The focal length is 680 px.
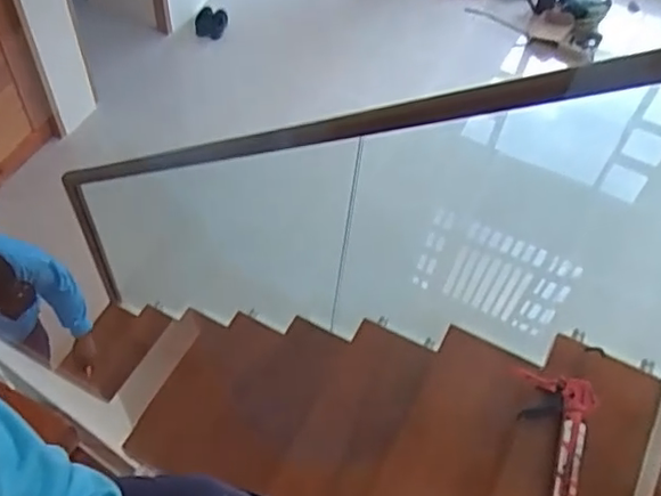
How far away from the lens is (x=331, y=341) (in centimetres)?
254.8

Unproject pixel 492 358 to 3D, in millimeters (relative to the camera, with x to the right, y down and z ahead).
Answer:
(474, 328, 2053)

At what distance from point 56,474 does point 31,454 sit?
0.01m

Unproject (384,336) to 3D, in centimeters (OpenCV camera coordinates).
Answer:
(18.4, 31.3, 240.3)

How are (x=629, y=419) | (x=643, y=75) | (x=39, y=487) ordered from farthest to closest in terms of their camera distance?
(x=629, y=419) > (x=643, y=75) > (x=39, y=487)

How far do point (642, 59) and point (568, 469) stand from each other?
931 mm

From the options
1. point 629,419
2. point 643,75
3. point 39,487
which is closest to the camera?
point 39,487

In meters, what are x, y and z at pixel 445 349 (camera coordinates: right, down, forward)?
(0.368, 0.332, 2.252)

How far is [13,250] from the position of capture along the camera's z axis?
6.709ft

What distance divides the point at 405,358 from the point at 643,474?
87.1 centimetres

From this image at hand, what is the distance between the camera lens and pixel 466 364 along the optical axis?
2.13 m

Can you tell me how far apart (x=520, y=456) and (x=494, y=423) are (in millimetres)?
187

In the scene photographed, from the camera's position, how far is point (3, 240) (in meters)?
2.06

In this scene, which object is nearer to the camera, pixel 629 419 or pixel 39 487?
pixel 39 487

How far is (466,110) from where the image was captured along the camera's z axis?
1.53m

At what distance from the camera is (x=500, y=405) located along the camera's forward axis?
1.94 m

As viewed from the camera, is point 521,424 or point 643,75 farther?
point 521,424

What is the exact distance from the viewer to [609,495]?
1.62 metres

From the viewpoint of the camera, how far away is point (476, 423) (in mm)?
1989

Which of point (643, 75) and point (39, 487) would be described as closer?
point (39, 487)

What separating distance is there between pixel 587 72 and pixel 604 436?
0.91m

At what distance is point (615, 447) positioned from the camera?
1.71 meters

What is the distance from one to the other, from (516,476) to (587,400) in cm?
26.3
